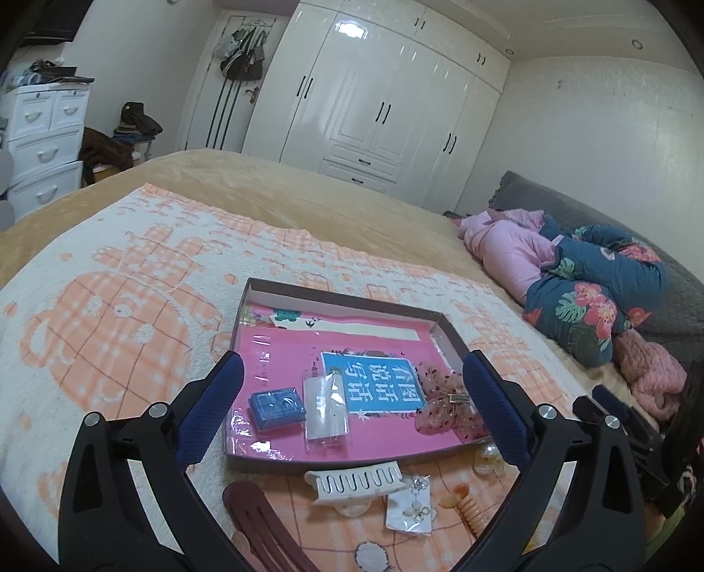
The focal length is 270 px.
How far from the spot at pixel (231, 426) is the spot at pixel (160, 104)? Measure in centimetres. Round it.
297 cm.
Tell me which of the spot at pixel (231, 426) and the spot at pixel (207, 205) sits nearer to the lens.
The spot at pixel (231, 426).
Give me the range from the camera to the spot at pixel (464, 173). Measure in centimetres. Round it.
269 cm.
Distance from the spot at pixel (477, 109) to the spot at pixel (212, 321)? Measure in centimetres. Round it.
321 cm.
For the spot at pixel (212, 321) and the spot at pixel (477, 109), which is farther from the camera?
The spot at pixel (477, 109).
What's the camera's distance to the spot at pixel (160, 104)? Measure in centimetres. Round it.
172 cm.
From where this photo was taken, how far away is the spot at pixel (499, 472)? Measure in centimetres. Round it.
21 cm.
